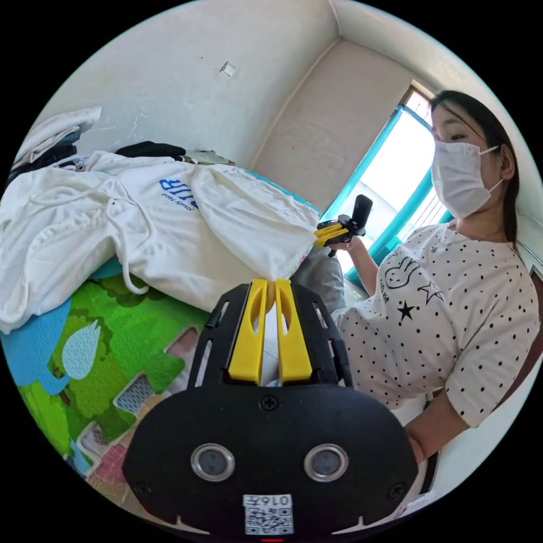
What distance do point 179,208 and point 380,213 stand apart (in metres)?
2.05

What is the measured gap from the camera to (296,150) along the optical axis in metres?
1.46

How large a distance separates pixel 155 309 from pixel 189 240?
0.438ft

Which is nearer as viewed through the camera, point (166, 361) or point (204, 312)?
point (166, 361)

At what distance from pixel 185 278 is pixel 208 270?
44mm

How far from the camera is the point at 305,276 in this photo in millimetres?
597

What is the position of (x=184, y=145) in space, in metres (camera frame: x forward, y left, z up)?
(0.752, 0.602, 0.881)

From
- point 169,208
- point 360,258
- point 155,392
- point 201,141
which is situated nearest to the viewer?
point 155,392

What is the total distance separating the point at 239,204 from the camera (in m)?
0.42

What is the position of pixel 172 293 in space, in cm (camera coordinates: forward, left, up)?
(16.7, 12.1, -2.1)

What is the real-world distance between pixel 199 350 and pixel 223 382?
20 mm

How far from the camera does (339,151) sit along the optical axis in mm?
1335

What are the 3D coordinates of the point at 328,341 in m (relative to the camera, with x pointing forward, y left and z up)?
(0.074, -0.028, -0.033)

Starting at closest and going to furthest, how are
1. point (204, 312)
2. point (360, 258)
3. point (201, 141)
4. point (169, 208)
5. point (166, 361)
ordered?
point (166, 361) < point (204, 312) < point (169, 208) < point (360, 258) < point (201, 141)

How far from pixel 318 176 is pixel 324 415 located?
1.96m

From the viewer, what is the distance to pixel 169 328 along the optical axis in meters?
0.15

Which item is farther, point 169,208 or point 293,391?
point 169,208

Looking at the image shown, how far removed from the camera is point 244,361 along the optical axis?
0.211 feet

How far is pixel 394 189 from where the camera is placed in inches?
53.47

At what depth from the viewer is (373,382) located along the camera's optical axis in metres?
0.26

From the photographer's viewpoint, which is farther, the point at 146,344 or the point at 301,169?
the point at 301,169

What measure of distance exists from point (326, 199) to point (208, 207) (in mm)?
1688

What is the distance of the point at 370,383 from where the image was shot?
10.17 inches
